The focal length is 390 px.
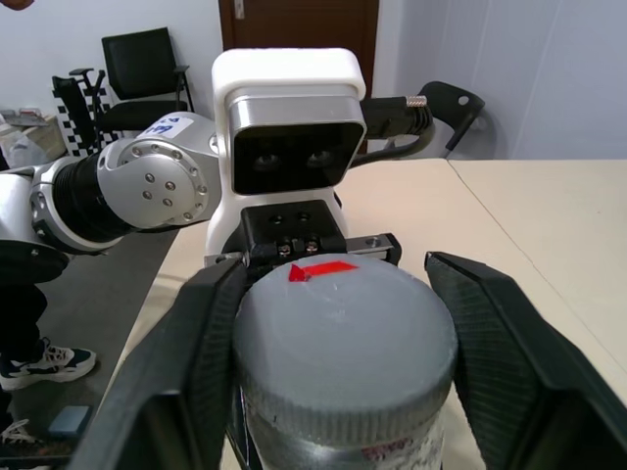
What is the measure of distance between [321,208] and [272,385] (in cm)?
9.1

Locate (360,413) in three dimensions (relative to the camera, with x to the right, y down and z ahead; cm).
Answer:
(0.9, 3.2, 6.5)

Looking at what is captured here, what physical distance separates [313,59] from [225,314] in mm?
83

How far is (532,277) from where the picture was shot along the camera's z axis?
0.397 m

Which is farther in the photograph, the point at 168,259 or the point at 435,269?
the point at 168,259

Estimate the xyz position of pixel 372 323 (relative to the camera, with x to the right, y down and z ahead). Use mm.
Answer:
(14, 19, 78)

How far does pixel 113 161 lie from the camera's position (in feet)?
0.708

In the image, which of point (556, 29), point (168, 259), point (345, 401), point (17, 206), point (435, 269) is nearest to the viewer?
point (345, 401)

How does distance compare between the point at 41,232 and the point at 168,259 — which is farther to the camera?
the point at 168,259

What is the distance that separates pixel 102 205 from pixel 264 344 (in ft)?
0.635

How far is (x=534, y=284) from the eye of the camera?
0.389 meters

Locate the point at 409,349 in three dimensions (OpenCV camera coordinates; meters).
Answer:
(0.020, 0.023, 0.073)

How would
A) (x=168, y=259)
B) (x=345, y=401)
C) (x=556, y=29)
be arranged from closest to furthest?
(x=345, y=401) → (x=168, y=259) → (x=556, y=29)

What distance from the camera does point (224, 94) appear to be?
11.3cm

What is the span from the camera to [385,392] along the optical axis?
0.067 metres

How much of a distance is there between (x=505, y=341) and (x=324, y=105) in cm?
8.0

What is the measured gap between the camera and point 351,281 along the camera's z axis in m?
0.089

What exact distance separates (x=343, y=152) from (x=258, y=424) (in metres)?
0.085

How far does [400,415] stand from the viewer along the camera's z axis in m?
0.066

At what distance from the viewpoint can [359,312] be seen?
0.081m

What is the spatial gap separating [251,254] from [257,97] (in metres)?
0.053

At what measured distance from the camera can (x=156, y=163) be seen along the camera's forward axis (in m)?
0.210
